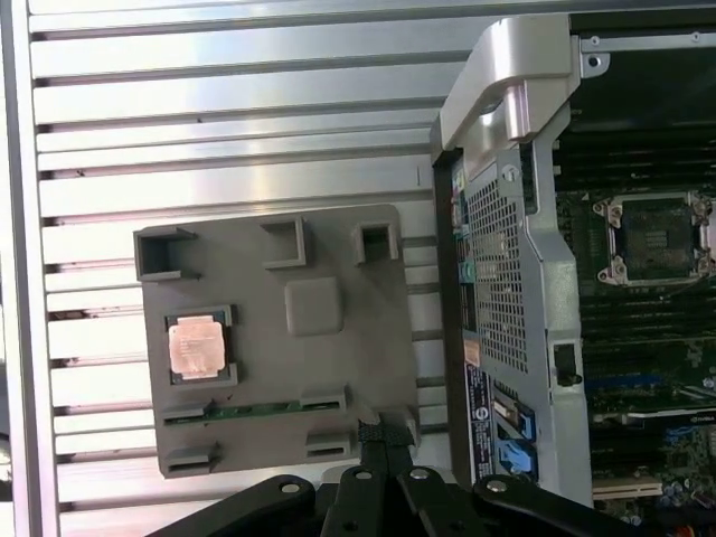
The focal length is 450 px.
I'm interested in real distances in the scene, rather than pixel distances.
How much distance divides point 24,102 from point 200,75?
0.495ft

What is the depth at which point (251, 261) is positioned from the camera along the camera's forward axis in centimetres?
36.6

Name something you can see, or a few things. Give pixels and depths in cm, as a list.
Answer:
- black socket (655, 239): 36.2 cm
- tray (337, 370): 36.6 cm
- cpu (198, 346): 34.9 cm

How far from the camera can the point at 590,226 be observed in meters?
0.362

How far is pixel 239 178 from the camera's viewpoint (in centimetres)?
37.5

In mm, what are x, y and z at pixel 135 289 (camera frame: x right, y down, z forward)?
(-185, 12, 370)

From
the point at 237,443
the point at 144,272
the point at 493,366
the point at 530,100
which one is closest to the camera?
the point at 530,100

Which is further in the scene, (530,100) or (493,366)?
(493,366)

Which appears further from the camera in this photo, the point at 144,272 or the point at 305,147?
the point at 305,147

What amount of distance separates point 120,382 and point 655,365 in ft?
1.454

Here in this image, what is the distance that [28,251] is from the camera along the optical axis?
1.209 feet

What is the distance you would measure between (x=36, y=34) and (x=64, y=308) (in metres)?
0.237

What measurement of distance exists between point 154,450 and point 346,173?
282 millimetres

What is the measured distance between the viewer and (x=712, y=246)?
1.170 ft

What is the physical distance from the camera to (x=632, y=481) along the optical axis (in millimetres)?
350

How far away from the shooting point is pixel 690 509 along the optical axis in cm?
35.5

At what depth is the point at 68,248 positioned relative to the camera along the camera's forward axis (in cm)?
37.0

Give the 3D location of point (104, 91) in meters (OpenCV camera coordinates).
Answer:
(-0.214, -0.157, 0.374)
